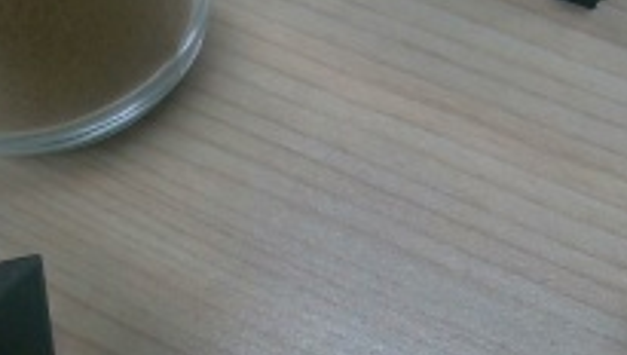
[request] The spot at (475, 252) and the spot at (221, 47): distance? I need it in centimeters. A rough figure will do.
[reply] It comes to 5 cm.
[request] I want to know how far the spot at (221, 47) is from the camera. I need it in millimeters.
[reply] 102 mm, roughly.
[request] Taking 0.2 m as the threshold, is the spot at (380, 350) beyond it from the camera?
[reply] no
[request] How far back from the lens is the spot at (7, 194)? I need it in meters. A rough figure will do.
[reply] Roughly 0.09 m from the viewpoint.
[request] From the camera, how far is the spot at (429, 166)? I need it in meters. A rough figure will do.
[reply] That's 0.09 m.
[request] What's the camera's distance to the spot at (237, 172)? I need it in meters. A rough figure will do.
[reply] About 0.09 m.
